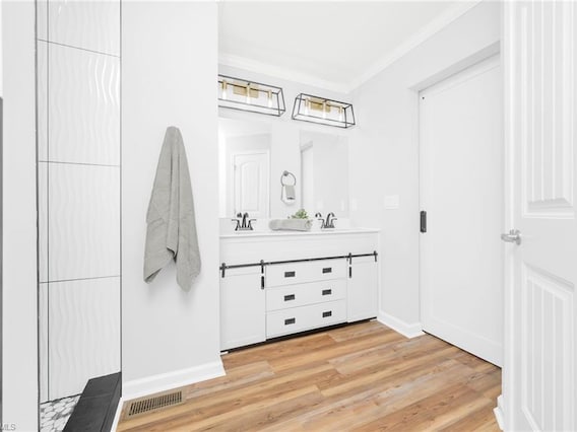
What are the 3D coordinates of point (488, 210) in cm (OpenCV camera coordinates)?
(135, -4, 185)

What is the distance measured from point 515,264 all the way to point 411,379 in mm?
972

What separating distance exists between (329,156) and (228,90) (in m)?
1.18

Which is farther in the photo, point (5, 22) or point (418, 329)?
point (418, 329)

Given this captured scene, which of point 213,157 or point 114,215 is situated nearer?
point 114,215

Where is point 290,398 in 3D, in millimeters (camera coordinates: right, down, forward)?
(11, 991, 1522)

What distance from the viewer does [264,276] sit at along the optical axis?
2.15m

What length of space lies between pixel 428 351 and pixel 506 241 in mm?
1237

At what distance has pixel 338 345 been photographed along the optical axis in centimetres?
213

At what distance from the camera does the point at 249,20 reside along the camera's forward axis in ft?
6.88

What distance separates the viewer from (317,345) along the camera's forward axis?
2.14 metres

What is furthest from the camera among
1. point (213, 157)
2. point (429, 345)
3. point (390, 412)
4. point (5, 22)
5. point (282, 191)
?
point (282, 191)

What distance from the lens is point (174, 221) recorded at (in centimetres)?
156

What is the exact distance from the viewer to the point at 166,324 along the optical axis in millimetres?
1624

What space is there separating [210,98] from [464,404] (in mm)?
2228

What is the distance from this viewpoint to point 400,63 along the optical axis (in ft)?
7.81

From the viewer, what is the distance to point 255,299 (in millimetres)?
2126

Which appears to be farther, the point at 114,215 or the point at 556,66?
the point at 114,215

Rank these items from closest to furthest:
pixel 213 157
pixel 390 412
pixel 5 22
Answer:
pixel 5 22 → pixel 390 412 → pixel 213 157

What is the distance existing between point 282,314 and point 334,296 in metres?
0.50

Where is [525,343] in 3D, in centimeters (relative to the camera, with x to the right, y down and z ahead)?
(89, 48, 102)

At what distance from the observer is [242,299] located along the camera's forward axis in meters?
2.09

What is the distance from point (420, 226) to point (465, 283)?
1.83 feet
